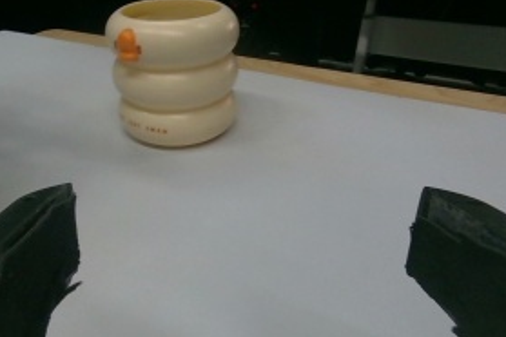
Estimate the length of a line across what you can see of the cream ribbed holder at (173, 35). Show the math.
Real size: about 9.5 cm
Edges: (113, 71), (236, 71)
Size in the image = 236 - 113 = 123 px
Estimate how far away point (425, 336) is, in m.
0.181
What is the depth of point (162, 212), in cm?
25.8
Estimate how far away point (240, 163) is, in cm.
30.1
